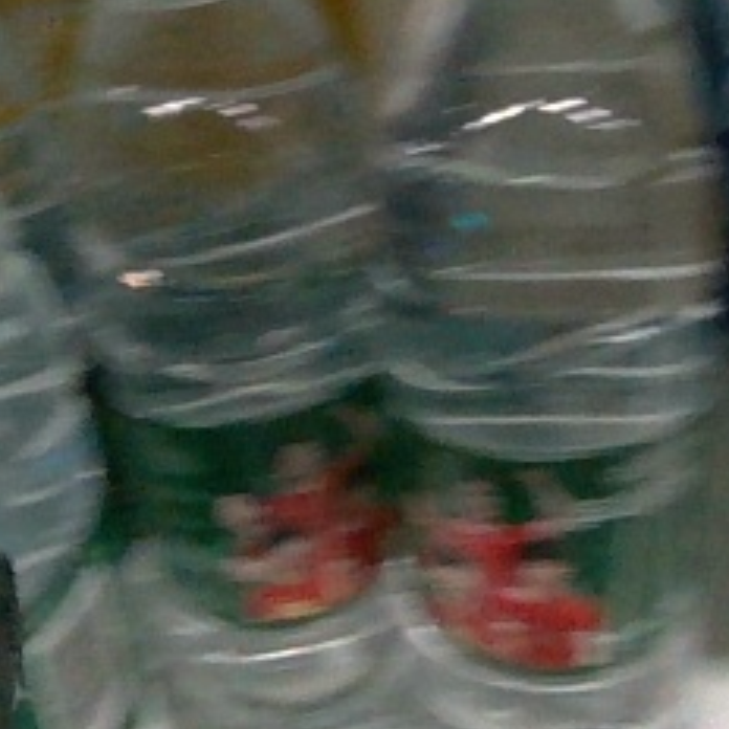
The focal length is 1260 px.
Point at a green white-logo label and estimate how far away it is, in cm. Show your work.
Location: (554, 560)
Opposite edges: (420, 557), (703, 547)
Span in the image = sqrt((703 - 420)**2 + (557 - 547)**2) = 283 px
True span ~ 5.6 cm
Depth = focal length * true span / span in the image = 1260 * 5.6 / 283 = 24.9 cm
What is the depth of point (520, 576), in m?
0.24
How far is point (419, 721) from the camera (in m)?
0.31
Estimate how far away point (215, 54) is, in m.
0.22
